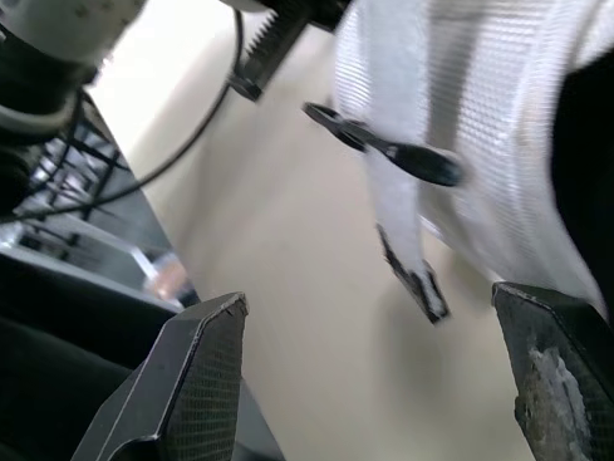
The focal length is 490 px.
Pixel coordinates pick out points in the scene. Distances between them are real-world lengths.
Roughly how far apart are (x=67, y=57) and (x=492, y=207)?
0.23 metres

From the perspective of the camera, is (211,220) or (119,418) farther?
(211,220)

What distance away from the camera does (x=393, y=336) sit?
0.16 m

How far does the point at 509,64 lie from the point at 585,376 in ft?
0.15

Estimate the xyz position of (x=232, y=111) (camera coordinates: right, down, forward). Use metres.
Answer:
(-0.047, -0.076, 0.322)

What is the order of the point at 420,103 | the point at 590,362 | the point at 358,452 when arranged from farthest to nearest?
the point at 358,452 → the point at 420,103 → the point at 590,362

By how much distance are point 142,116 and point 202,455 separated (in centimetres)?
41.0

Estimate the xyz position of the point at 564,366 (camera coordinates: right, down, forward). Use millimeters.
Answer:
(37, 20, 67)

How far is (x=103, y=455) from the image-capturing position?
5.8 cm

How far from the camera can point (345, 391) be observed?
165 millimetres

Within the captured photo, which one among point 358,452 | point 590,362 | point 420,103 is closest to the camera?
point 590,362

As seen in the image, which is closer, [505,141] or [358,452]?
[505,141]

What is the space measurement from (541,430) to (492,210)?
0.04 m

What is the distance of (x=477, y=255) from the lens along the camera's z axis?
0.386 ft

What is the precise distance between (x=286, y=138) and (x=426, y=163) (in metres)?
0.19

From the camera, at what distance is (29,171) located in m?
0.30

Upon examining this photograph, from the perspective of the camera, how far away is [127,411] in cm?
6.3

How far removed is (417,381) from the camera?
0.485 feet

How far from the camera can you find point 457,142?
0.09m

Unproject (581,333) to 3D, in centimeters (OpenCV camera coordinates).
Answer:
(4.0, 1.5, 6.7)

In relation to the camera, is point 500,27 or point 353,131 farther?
point 353,131

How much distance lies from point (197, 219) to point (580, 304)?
0.803 feet

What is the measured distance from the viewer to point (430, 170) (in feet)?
0.28
